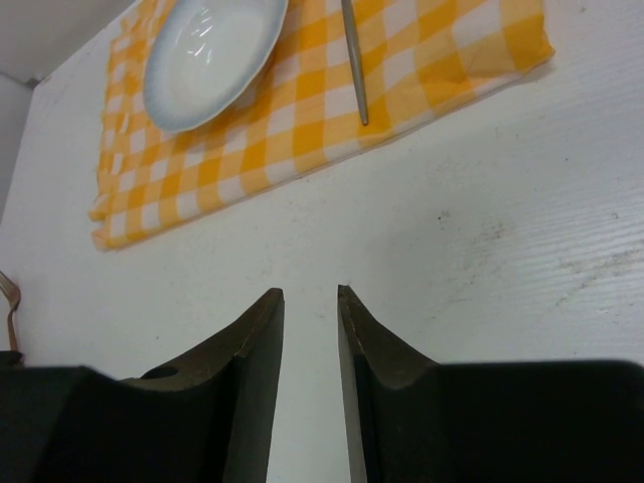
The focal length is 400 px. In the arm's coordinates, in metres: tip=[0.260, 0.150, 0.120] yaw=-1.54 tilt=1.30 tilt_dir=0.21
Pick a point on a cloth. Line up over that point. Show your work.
Cloth: at (435, 54)
Spot straight below the gripper: (412, 328)
Offset right in the image ≈ 0.043 m
Offset up in the image ≈ 0.149 m
Image right, in the arm's axes = (cos(yaw), sin(yaw)) = (cos(-1.54), sin(-1.54)) = (0.031, -1.000)
Image up, in the arm's axes = (-sin(yaw), cos(yaw)) = (1.000, 0.031)
Move = offset right · image right + offset up · image up = 0.043 · (0.031, -1.000) + 0.149 · (1.000, 0.031) = (0.150, -0.038) m
New position = tip + move = (0.260, 0.150) + (0.150, -0.038) = (0.410, 0.112) m
Length of the move = √(0.150² + (-0.038)²) = 0.155 m
Already lined up (within 0.02 m)? 0.155 ≥ 0.02, so no
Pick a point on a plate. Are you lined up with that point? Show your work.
Plate: at (213, 45)
Spot straight below the gripper: (412, 328)
Offset right in the image ≈ -0.162 m
Offset up in the image ≈ 0.285 m
Image right, in the arm's axes = (cos(yaw), sin(yaw)) = (cos(-1.54), sin(-1.54)) = (0.031, -1.000)
Image up, in the arm's axes = (-sin(yaw), cos(yaw)) = (1.000, 0.031)
Move = offset right · image right + offset up · image up = -0.162 · (0.031, -1.000) + 0.285 · (1.000, 0.031) = (0.280, 0.171) m
New position = tip + move = (0.260, 0.150) + (0.280, 0.171) = (0.540, 0.321) m
Length of the move = √(0.280² + 0.171²) = 0.328 m
Lined up (within 0.02 m)? 0.328 ≥ 0.02, so no
